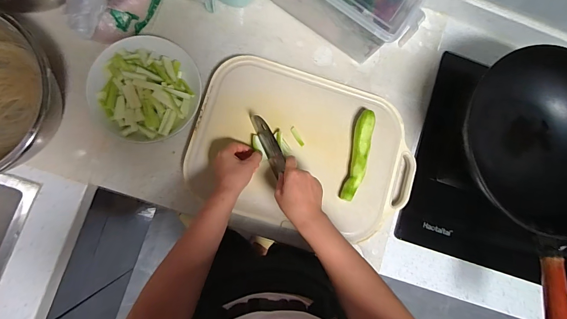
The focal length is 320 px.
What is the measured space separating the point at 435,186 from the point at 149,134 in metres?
0.582

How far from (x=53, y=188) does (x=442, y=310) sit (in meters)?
1.440

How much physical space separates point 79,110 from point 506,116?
82.9 centimetres

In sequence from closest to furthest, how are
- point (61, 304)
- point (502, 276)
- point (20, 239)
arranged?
point (20, 239) < point (502, 276) < point (61, 304)

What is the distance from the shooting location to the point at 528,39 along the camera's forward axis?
671mm

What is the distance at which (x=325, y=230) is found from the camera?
475mm

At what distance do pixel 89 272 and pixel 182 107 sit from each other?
1.011 m

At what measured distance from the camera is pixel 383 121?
642 mm

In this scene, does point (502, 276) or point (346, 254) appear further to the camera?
point (502, 276)

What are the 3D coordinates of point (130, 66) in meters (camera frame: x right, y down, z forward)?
(-0.276, -0.169, 0.573)

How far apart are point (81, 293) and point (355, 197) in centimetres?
117.8

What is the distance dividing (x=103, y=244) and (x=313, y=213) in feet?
3.682

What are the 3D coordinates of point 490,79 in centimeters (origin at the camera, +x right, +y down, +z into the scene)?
(35.3, -13.7, 54.0)

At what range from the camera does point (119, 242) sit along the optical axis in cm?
130.6

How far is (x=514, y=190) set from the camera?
0.593 m

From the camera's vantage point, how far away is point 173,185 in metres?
0.617

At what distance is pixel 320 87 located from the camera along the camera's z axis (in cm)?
62.4

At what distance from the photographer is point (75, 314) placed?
3.949 feet

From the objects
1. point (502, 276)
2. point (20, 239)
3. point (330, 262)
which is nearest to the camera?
point (330, 262)

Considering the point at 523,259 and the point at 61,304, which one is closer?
the point at 523,259

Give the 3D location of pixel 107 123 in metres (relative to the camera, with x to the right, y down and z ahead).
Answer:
(-0.329, -0.067, 0.592)

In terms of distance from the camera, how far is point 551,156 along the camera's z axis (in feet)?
1.907

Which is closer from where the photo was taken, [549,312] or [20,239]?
[549,312]
